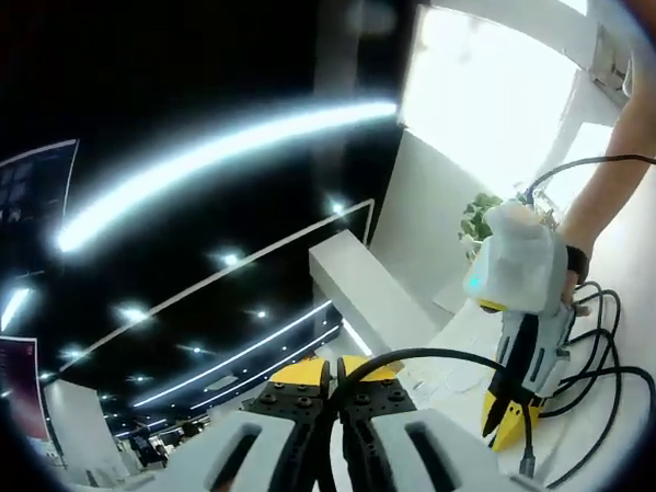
| pixel column 204, row 201 depth from viewpoint | 7.0 feet |
| camera distance difference pixel column 268, row 283 vs pixel column 273, row 171 | 3.7 feet |
| pixel column 269, row 173 depth from viewpoint | 7.8 feet |
